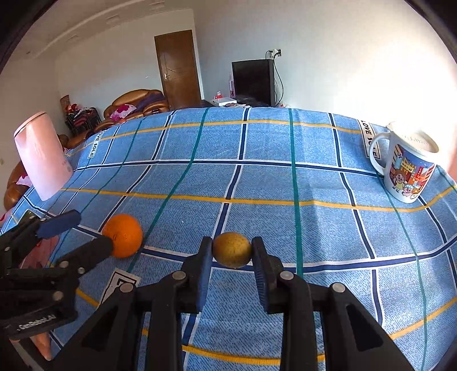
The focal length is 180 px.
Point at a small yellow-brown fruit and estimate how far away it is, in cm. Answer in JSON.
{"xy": [232, 250], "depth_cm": 10.5}
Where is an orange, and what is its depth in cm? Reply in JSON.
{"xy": [122, 228], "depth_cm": 14.2}
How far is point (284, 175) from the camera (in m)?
0.227
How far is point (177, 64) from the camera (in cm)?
309.7
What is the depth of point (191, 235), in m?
0.170
